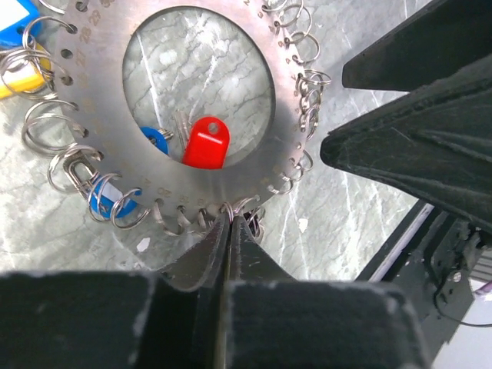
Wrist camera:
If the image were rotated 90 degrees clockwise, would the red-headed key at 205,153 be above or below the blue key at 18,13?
below
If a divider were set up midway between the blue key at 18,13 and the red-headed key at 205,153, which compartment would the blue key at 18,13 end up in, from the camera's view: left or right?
left
